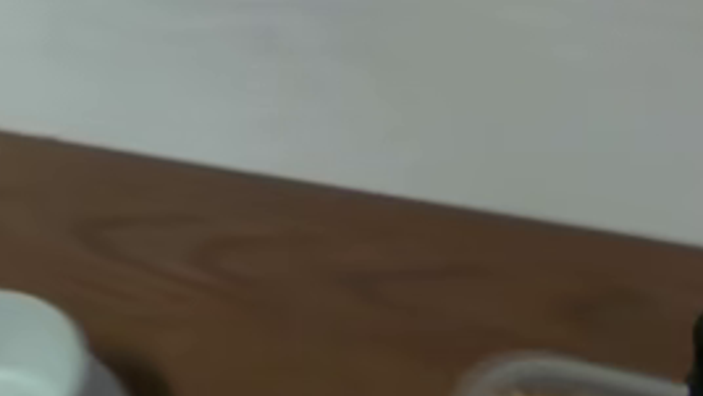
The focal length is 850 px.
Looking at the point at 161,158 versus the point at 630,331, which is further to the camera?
the point at 161,158

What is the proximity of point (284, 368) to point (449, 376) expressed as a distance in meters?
0.092

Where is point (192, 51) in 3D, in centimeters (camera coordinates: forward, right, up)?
(62.1, -11.9, 11.0)

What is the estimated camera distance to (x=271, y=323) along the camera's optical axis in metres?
0.524

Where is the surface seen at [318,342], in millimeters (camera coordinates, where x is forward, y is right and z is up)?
(513, -21, -84)

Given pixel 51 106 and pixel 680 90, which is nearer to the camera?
pixel 680 90

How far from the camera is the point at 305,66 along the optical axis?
0.606 metres

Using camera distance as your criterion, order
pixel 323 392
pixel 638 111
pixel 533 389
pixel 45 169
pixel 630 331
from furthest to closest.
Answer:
pixel 45 169, pixel 638 111, pixel 630 331, pixel 323 392, pixel 533 389

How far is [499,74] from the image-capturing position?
0.574m

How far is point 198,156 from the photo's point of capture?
67.5 cm

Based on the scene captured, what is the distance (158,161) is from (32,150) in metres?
0.113

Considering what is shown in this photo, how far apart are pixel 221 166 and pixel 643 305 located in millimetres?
318

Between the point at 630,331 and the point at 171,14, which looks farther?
the point at 171,14

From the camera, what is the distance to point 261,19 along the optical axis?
594 mm

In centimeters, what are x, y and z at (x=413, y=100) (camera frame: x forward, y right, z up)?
(60.1, 4.1, 6.8)

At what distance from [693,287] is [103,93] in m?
0.442

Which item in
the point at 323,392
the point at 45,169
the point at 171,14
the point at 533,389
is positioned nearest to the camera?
the point at 533,389

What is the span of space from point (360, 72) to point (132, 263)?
0.205 metres

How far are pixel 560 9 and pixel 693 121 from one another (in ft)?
0.365

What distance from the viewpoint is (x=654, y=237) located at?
0.614 metres

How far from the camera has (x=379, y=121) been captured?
2.024 feet

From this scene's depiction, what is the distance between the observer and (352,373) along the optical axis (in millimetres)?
494

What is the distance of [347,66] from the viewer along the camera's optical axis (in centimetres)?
59.8
